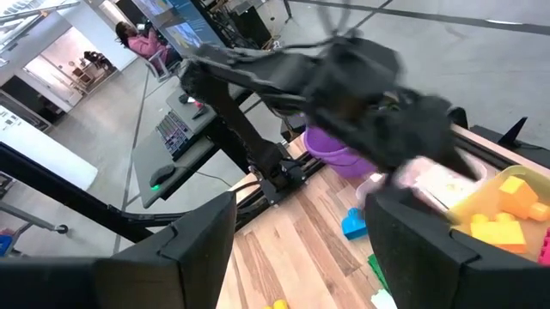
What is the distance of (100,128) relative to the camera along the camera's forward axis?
5.131 m

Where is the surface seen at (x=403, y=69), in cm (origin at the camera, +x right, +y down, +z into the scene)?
(104.7, -70.9, 226.4)

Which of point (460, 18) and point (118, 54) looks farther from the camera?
point (118, 54)

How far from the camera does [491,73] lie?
1800 mm

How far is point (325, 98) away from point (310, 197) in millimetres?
463

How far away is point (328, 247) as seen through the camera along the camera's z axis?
2.011 ft

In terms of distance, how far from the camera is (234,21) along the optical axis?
3811 millimetres

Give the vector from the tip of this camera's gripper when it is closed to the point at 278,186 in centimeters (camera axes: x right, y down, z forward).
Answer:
(-0.3, 6.7, 66.2)

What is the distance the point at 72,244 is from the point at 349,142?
3928 millimetres

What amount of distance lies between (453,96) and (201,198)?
2115 millimetres

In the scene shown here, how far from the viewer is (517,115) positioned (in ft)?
5.010

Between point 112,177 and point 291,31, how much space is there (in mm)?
3239

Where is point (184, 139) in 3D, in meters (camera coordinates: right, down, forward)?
(-0.376, -0.068, 1.156)

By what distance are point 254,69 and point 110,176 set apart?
13.555 feet

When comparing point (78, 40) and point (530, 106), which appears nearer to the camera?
point (530, 106)

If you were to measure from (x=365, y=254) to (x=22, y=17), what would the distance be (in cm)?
677.1

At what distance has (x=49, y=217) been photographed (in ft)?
13.435

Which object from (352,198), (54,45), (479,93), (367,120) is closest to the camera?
(367,120)

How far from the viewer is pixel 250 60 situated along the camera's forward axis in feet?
1.330

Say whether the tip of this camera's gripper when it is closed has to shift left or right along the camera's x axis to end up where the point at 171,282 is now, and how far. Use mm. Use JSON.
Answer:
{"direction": "left", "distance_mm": 31}

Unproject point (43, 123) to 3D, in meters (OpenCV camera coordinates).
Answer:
(-4.648, -0.657, 5.541)

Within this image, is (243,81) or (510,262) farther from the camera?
(243,81)

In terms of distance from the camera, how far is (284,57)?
379mm

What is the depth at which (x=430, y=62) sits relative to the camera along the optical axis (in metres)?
2.166

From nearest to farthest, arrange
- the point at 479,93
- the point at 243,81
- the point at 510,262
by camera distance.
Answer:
the point at 510,262 < the point at 243,81 < the point at 479,93

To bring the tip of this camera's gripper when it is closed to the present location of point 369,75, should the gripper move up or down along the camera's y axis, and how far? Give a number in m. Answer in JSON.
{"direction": "up", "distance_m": 0.095}

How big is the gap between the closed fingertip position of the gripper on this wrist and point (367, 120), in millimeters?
222
